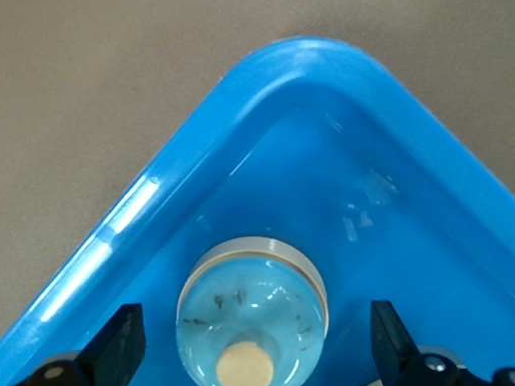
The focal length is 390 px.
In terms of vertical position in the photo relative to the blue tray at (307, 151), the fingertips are further down.
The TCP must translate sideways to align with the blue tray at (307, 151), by 0.8 inches right.
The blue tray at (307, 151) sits 6.3 inches from the camera.
